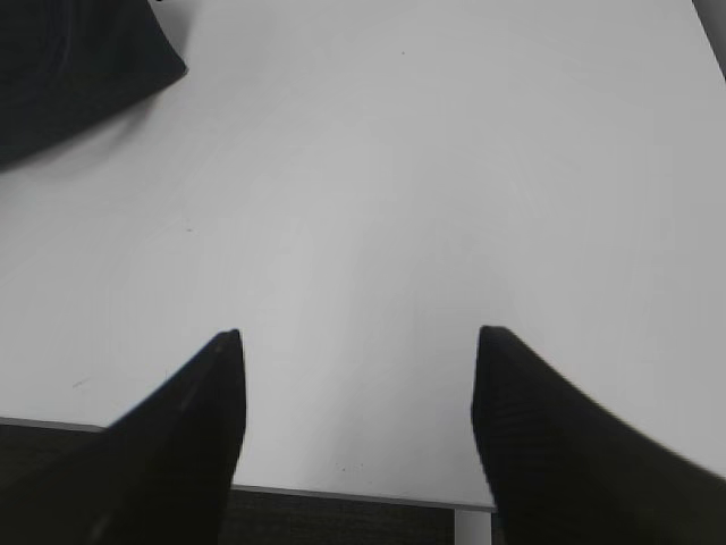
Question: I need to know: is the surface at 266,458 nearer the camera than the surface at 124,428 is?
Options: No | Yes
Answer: No

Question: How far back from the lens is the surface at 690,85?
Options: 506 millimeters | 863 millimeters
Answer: 506 millimeters

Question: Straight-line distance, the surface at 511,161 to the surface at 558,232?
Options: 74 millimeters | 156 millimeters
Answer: 74 millimeters

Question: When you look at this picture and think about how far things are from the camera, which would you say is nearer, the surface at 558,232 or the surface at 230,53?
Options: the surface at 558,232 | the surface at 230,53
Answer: the surface at 558,232

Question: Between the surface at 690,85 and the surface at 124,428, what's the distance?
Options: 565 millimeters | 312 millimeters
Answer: 565 millimeters

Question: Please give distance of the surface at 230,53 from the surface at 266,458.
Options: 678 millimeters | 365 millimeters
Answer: 365 millimeters

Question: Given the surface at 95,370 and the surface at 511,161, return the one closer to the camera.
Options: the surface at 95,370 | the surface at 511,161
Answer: the surface at 95,370

